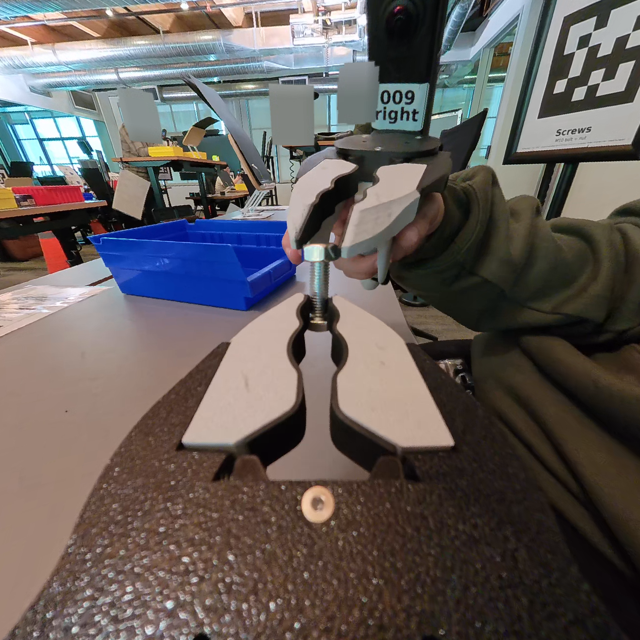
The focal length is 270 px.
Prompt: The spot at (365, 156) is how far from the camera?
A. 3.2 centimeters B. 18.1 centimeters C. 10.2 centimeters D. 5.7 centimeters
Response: B

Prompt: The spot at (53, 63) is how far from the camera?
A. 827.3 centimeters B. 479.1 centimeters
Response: B

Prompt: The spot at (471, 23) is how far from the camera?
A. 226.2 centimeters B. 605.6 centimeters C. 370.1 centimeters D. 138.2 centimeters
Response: C

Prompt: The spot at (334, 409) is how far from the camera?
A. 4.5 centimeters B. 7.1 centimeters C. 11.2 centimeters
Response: B

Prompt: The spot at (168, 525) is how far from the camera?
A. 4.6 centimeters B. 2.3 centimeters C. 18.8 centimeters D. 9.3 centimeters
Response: A

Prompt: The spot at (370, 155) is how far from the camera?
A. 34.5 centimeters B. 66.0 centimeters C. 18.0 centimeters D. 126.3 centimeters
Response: C

